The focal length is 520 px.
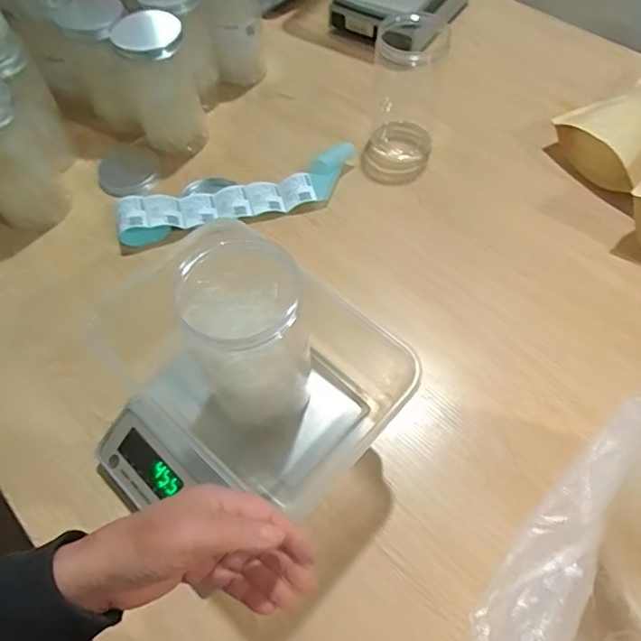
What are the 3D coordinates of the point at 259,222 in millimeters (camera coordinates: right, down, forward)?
(-85, -137, 732)

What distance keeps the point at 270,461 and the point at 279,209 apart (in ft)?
1.231

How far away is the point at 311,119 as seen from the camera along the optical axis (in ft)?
3.009

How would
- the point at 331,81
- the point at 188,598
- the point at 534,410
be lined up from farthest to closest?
the point at 331,81 → the point at 534,410 → the point at 188,598

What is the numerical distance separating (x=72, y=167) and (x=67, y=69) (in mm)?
134

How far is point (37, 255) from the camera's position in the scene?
2.384 ft

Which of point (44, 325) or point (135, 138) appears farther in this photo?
point (135, 138)

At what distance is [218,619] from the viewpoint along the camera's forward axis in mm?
510

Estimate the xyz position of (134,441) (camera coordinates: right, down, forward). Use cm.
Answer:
(-20.0, 13.0, 56.0)

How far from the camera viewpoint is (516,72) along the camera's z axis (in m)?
0.937

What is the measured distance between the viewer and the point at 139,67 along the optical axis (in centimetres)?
67.7

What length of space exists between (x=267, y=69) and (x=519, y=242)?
51.5cm

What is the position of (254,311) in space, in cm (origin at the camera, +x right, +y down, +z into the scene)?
(-5.4, -0.8, 42.8)

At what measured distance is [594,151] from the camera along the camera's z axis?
29.09 inches

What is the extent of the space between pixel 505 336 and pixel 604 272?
0.167 meters

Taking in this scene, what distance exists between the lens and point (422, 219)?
2.425 ft

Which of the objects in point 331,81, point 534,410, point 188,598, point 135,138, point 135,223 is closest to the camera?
point 188,598

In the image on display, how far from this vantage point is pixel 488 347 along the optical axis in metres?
0.653

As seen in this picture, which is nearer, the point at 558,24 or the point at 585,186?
the point at 585,186

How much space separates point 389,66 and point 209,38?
0.848 ft

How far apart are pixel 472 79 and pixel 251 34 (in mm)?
391

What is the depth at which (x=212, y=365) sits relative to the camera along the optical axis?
1.368 ft

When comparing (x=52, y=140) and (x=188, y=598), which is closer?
(x=188, y=598)
